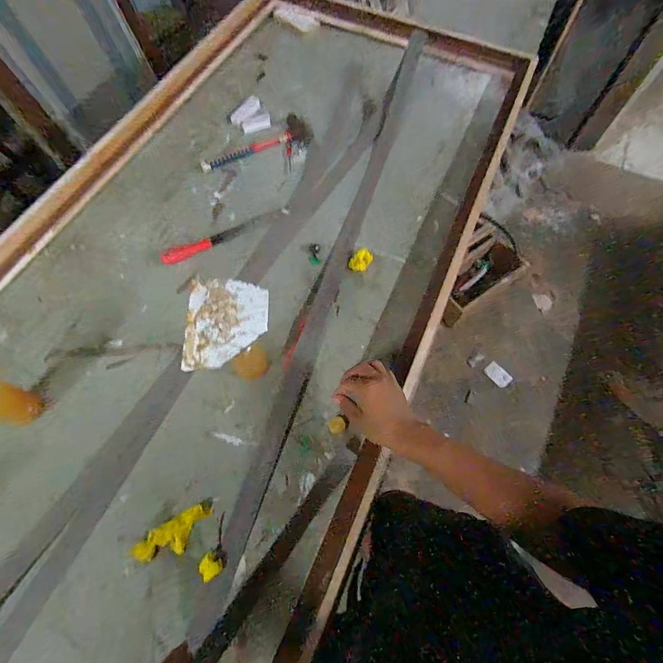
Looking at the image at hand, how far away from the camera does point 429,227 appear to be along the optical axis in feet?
2.61

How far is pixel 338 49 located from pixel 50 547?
4.419 feet

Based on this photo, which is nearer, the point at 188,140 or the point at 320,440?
the point at 320,440

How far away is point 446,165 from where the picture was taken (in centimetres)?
87.1

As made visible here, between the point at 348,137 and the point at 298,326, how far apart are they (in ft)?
1.76

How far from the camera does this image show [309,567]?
0.50m

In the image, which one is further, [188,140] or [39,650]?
[188,140]

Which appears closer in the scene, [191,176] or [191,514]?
[191,514]

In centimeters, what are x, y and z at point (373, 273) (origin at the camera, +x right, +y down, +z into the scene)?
(8.8, -12.2, 75.1)

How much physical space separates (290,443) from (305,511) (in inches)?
4.21

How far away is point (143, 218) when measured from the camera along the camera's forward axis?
794 mm

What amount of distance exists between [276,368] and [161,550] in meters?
0.33

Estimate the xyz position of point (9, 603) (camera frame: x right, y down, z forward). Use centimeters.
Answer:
(-46.3, 39.1, 49.4)

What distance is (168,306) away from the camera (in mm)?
688

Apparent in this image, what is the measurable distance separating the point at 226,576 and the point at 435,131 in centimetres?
104.3

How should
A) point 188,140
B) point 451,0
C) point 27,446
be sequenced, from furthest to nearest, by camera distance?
point 451,0 > point 188,140 > point 27,446

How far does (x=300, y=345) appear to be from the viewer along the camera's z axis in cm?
66.8

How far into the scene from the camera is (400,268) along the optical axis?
755 millimetres

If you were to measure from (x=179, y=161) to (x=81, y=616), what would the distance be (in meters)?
0.89

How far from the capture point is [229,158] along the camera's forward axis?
0.87 metres

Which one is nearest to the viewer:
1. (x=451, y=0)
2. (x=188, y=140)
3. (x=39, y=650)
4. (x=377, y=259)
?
(x=39, y=650)

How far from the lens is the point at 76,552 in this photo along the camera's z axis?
524mm

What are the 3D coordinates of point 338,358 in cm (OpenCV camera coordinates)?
(1.2, 5.1, 65.6)
